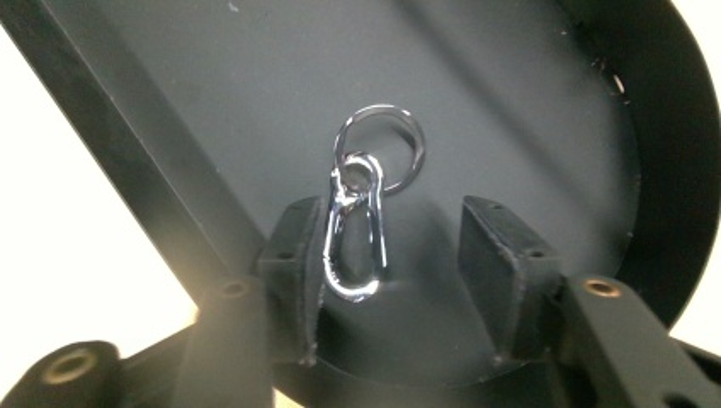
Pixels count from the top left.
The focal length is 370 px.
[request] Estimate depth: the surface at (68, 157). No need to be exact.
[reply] 14 cm.
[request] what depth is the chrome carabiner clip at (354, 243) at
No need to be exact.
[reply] 13 cm.
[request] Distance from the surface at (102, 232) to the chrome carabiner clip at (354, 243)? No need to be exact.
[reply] 9 cm.
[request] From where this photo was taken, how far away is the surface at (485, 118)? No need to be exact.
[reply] 13 cm.
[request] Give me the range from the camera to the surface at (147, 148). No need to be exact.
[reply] 13 cm.
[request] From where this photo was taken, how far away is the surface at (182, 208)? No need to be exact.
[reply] 13 cm.
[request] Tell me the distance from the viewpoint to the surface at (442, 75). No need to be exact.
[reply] 13 cm.
